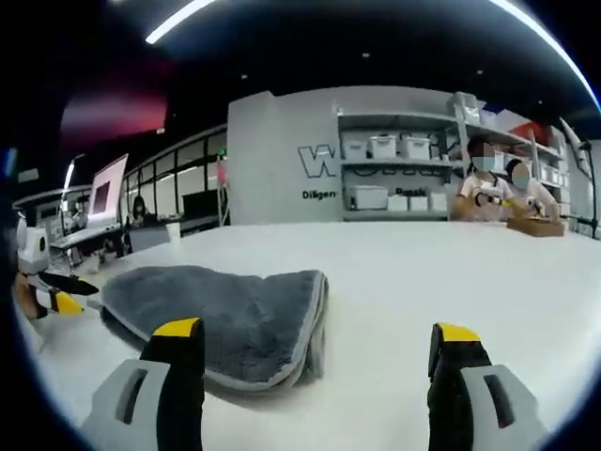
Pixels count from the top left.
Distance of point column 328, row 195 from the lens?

271.2cm

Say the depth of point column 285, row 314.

19.3cm

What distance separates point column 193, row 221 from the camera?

233.2cm

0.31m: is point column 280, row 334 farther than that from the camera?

no

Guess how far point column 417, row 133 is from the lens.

227.5cm

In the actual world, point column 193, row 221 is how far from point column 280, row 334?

268.1cm

